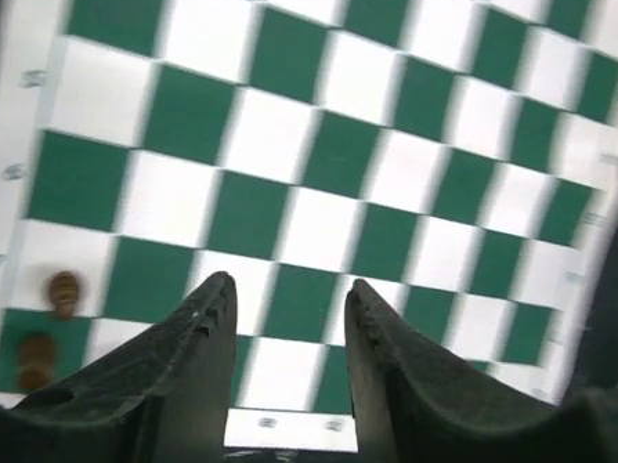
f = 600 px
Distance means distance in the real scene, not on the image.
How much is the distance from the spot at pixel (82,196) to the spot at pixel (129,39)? 66 mm.
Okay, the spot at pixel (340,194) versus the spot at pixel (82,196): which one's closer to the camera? The spot at pixel (82,196).
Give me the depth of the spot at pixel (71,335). 251 mm.
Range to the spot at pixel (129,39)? 235 mm.
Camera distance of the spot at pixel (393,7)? 277 mm.
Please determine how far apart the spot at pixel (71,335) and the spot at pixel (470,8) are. 241 mm.
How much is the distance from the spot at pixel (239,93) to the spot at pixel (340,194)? 68 mm.
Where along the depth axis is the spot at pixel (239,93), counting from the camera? 257 mm.
